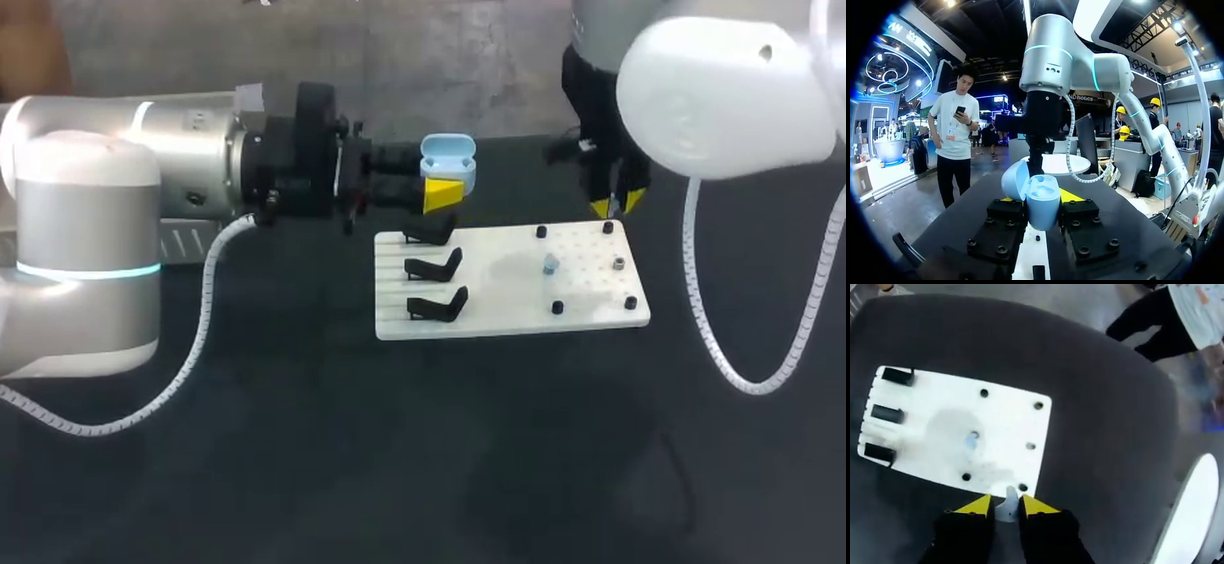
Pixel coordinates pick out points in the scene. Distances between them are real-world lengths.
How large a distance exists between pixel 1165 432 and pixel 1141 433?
9.6 centimetres

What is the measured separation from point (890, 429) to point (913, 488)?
0.316 feet

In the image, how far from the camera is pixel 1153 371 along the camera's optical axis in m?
0.346

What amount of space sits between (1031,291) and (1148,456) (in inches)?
57.64

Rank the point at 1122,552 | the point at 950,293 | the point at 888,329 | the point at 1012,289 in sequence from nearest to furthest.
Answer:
the point at 888,329 → the point at 1122,552 → the point at 950,293 → the point at 1012,289

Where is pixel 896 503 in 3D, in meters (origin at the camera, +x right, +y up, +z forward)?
(-0.212, -0.122, 0.188)

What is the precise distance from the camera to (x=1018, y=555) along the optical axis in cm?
22.7

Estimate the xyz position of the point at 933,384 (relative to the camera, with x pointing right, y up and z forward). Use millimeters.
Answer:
(-149, 61, 222)

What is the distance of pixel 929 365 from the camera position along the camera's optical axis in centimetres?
22.7

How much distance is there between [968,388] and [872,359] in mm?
207

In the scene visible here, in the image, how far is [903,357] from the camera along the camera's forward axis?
8.49 inches

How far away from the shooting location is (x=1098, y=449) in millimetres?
281

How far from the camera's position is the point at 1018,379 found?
0.854 feet

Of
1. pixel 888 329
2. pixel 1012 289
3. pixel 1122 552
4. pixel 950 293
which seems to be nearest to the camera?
pixel 888 329

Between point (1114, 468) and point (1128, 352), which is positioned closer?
point (1114, 468)

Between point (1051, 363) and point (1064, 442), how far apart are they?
127mm

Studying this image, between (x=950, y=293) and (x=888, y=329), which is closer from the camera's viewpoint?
(x=888, y=329)

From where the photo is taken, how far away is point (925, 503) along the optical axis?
7.97 inches

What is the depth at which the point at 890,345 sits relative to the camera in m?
0.209

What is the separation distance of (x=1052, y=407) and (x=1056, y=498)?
0.456ft

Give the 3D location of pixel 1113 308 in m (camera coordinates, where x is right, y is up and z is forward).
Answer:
(0.788, 1.134, 1.361)

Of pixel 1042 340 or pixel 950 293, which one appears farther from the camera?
pixel 950 293

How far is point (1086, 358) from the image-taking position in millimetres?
297
